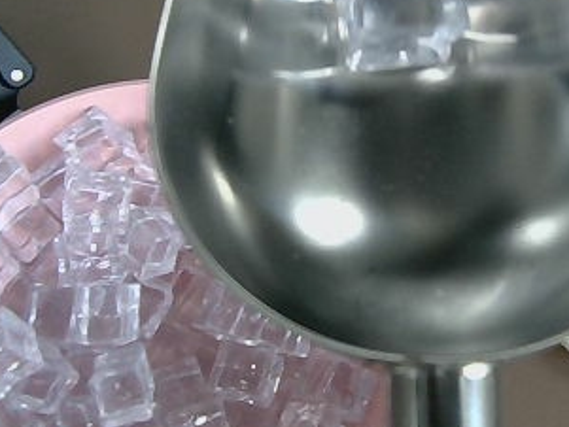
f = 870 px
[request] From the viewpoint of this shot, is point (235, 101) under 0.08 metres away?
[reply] no
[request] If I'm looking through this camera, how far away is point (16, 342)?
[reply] 0.340 metres
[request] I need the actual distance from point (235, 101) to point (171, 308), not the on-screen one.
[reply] 0.228 metres
